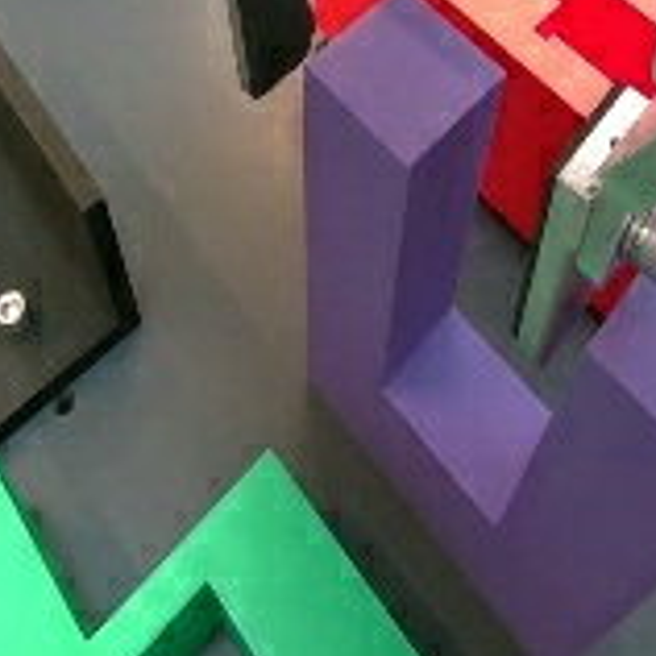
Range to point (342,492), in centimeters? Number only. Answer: 19.9
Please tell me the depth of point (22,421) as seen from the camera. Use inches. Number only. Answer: 8.1
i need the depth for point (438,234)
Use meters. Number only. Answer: 0.148
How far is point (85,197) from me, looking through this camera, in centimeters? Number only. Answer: 18.2
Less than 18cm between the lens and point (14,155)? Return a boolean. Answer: false
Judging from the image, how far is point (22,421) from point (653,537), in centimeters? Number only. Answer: 17.9
